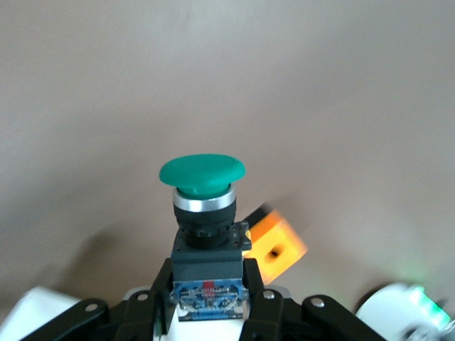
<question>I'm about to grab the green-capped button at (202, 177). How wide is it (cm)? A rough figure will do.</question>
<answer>4cm.</answer>
